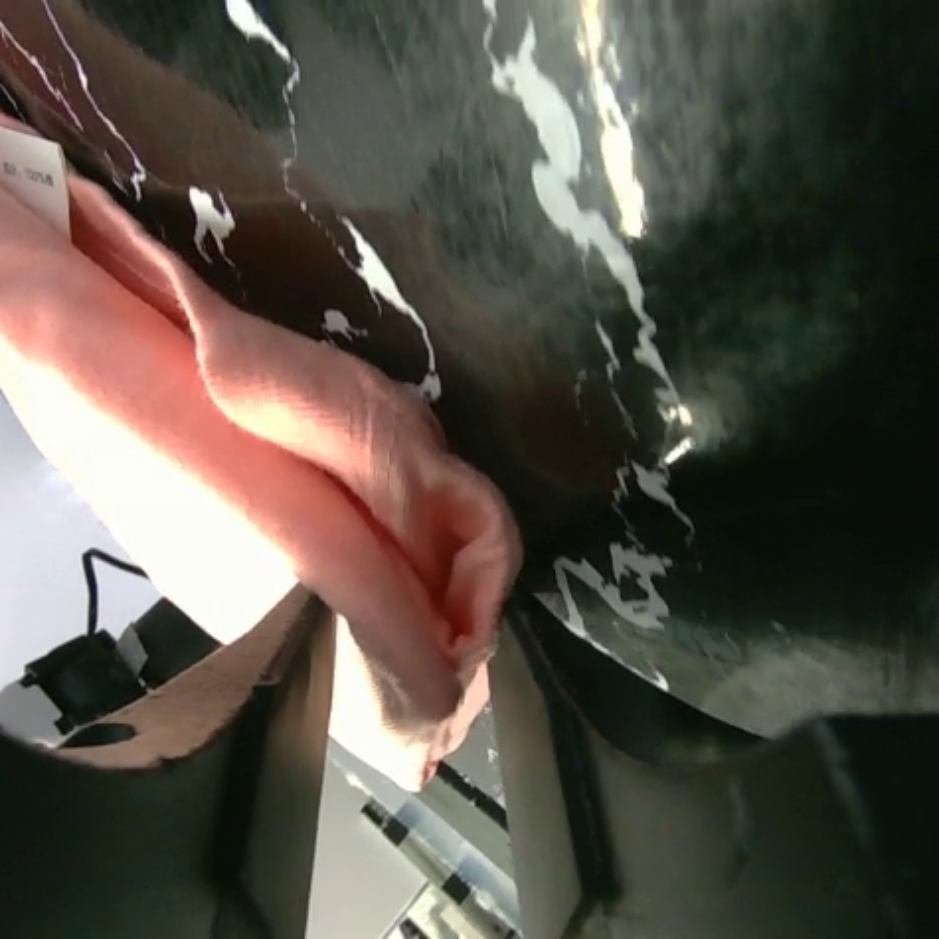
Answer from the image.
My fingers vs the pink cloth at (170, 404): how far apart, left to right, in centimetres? Approximately 4.3 cm to the left.
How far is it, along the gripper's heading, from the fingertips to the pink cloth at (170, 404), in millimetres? Roughly 19 mm ahead of the tips.
